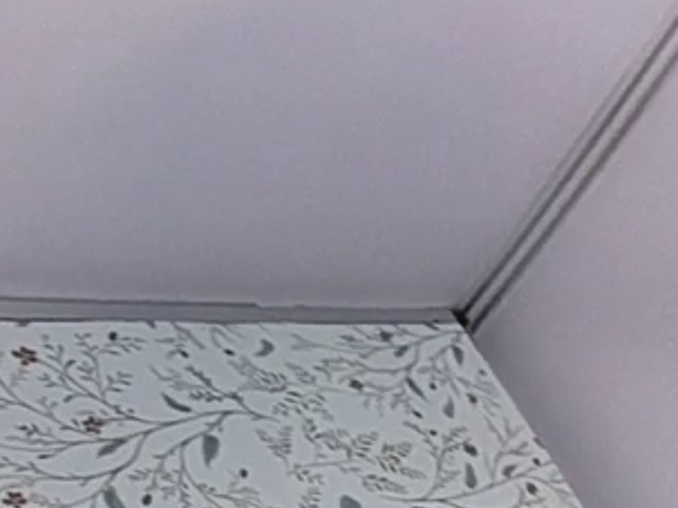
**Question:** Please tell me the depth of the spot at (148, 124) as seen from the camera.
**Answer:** The spot at (148, 124) sits about 0.534 m away.

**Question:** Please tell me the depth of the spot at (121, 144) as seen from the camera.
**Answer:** The spot at (121, 144) sits about 0.534 m away.

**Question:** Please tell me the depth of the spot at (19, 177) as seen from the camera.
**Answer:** The spot at (19, 177) sits about 0.511 m away.

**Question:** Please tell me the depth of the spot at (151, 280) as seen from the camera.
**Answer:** The spot at (151, 280) sits about 0.645 m away.

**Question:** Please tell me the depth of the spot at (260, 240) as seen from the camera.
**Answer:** The spot at (260, 240) sits about 0.674 m away.

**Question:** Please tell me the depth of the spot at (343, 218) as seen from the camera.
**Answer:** The spot at (343, 218) sits about 0.704 m away.

